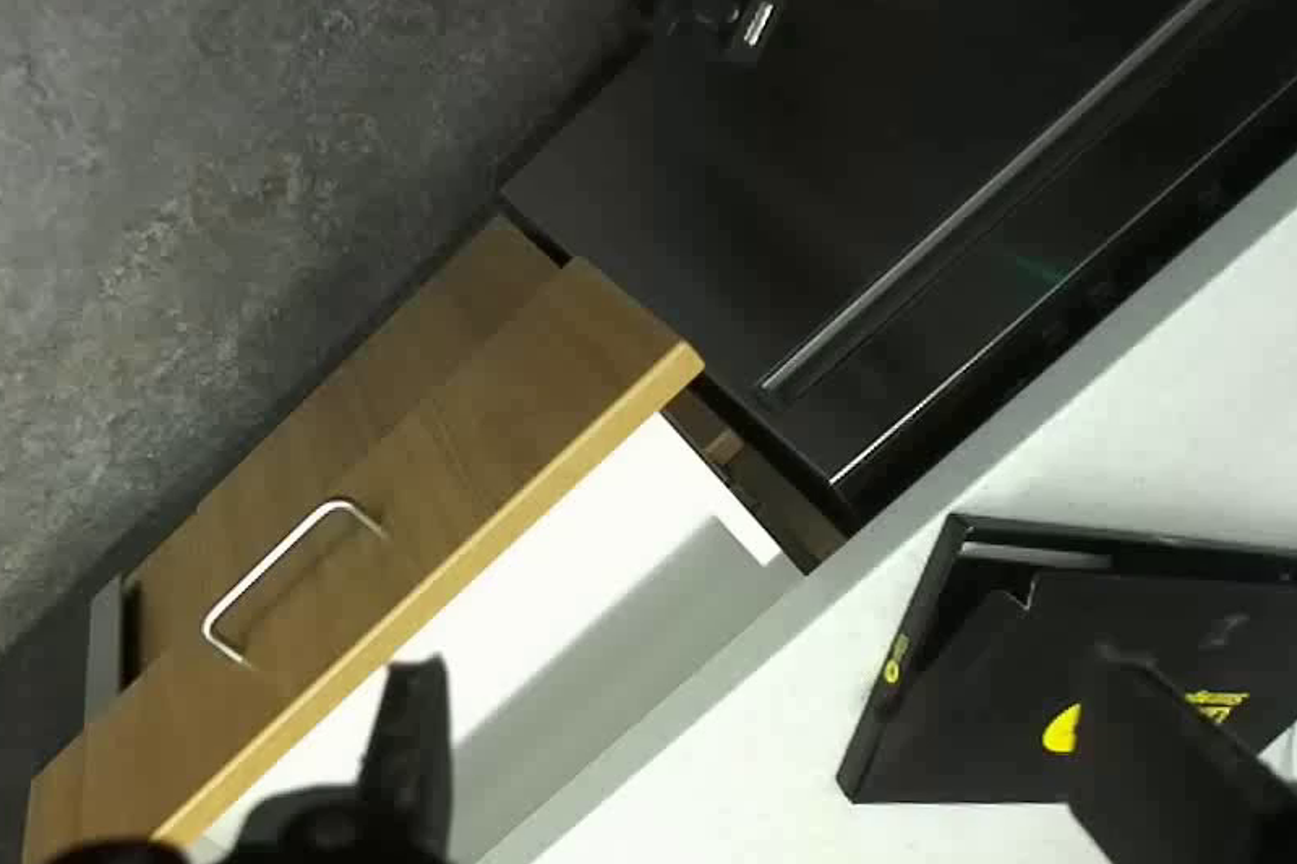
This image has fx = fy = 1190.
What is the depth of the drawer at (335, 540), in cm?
65.9
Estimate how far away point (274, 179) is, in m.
1.267
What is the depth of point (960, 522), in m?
0.560
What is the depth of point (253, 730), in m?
0.571
